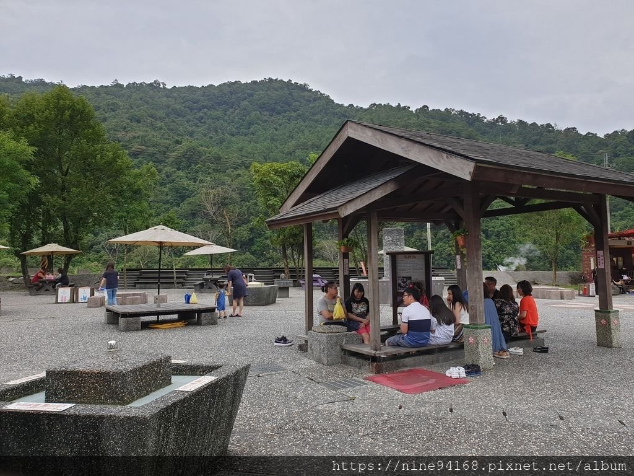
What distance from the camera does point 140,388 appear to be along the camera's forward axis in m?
2.75

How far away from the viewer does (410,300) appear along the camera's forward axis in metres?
6.27

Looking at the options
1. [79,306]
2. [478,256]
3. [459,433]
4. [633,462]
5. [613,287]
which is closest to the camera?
[633,462]

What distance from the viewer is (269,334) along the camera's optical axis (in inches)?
374

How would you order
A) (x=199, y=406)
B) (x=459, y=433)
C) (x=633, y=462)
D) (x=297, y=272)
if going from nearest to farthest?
(x=199, y=406) < (x=633, y=462) < (x=459, y=433) < (x=297, y=272)

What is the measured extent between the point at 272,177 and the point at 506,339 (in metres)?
19.6

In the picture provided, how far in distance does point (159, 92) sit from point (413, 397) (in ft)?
273

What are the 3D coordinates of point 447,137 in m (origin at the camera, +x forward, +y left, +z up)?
(7.97, -2.28, 1.75)

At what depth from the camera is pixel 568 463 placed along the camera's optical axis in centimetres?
327

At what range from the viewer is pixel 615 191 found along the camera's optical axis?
695 cm

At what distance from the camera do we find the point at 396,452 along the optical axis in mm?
3490

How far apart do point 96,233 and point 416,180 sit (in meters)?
39.0

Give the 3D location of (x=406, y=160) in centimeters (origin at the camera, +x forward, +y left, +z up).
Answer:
(743, -146, 127)

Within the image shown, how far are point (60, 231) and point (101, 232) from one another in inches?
527

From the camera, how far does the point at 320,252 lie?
40188 millimetres

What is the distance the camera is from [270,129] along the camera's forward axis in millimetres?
66000

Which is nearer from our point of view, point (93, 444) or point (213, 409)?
point (93, 444)

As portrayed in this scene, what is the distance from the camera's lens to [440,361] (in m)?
6.53

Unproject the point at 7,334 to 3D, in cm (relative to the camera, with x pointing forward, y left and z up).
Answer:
(971, 661, -207)

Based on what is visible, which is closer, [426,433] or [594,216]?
[426,433]

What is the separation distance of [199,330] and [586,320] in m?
9.24

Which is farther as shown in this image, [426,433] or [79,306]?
[79,306]

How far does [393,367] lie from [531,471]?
2.98 m
